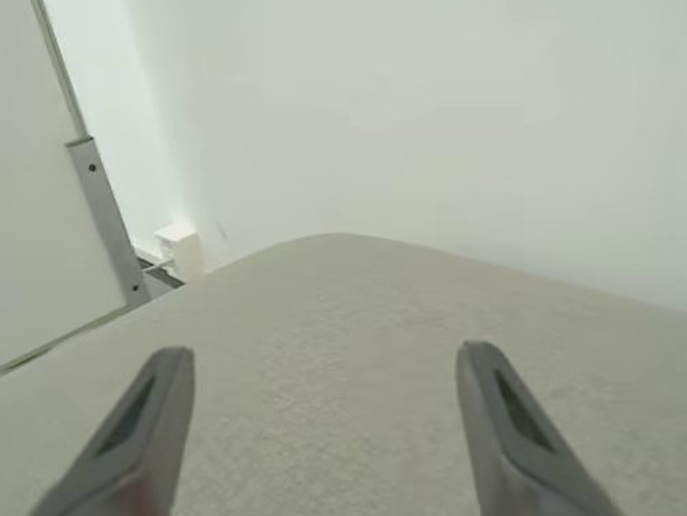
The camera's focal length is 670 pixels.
Of the surface at 320,339 and the surface at 10,347, is the latter farther from the camera?
Yep.

Of the surface at 446,473 and the surface at 408,138, is the latter farther from the camera?
Yep.

Of the surface at 404,331 and the surface at 87,196, is the latter farther from the camera?
Yep.

What is the direct line distance between the surface at 10,347 and the surface at 404,331 (centimeters)? Reply in plain English.
85 centimeters

What's the camera depth reading for the surface at 629,11 (centimeters)? Reply in plain English.
The surface at 629,11 sits about 50 centimeters away.

distance from the surface at 320,339 to the surface at 408,138 (centimeters)? Reply in plain English.
approx 36 centimeters

Distance between the surface at 87,196 and the surface at 446,473 please
I need it in centimeters. Reply in plain English.
Approximately 93 centimeters.

